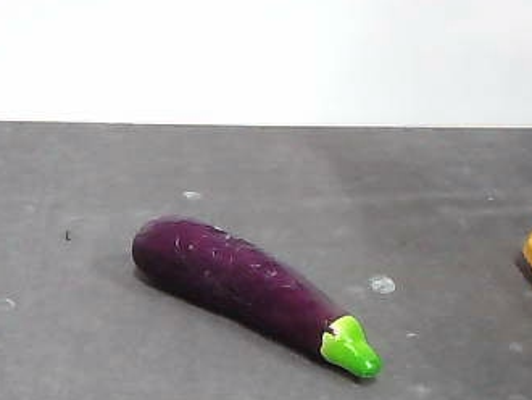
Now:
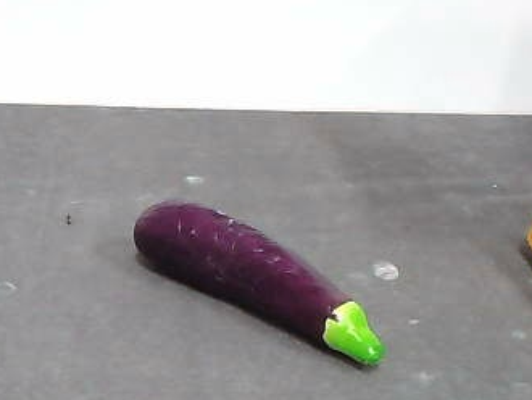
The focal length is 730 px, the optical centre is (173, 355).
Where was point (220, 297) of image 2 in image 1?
[218, 312]
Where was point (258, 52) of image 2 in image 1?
[255, 68]
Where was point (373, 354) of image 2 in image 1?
[370, 367]
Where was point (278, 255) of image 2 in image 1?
[275, 270]
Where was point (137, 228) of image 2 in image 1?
[135, 243]
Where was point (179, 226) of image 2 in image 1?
[177, 241]
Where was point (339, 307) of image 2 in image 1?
[336, 321]
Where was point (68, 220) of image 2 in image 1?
[67, 236]
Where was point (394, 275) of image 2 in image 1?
[390, 288]
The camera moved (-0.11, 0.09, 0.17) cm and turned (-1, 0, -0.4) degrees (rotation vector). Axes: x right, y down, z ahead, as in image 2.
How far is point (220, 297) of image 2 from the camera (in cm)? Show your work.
In image 1: (218, 312)
Lens distortion: small
Corrected for the turn = (218, 312) rotated by (1, 0, 0.4) degrees = (218, 300)
Disparity in y = 300 - 297 = 3 px, too small to triangulate
Estimated depth ≈ 41.8 cm
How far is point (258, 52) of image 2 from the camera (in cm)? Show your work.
In image 1: (255, 68)
Lens distortion: small
Corrected for the turn = (255, 68) rotated by (1, 0, 0.4) degrees = (258, 54)
Disparity in y = 54 - 52 = 2 px, too small to triangulate
Estimated depth ≈ 70.0 cm
